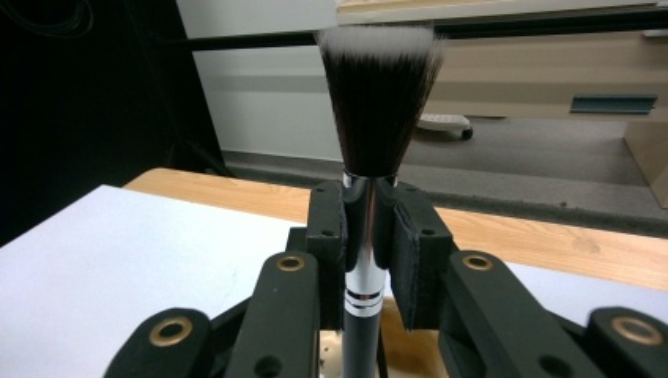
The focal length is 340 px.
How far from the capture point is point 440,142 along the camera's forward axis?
5.753ft

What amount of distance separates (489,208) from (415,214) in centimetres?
133.6

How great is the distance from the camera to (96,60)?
1.259m

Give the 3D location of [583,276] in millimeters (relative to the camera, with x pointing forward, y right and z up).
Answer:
(305, 226, -78)

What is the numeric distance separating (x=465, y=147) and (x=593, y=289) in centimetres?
148.1

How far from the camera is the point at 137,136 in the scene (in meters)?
1.431

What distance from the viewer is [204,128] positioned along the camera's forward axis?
1507 millimetres

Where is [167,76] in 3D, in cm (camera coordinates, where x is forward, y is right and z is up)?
(139.2, -67.4, 46.5)

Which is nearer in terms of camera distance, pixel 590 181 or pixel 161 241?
pixel 161 241

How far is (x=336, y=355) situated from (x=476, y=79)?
1242mm

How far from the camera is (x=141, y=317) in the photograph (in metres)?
0.334

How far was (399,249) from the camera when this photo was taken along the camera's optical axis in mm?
87

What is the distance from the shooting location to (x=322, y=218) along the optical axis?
0.085 meters

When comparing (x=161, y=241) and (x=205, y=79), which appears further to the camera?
(x=205, y=79)

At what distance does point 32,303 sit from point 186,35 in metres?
1.241

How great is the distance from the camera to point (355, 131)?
8.0 centimetres

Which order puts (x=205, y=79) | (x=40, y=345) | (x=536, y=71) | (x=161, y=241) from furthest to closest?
(x=205, y=79)
(x=536, y=71)
(x=161, y=241)
(x=40, y=345)

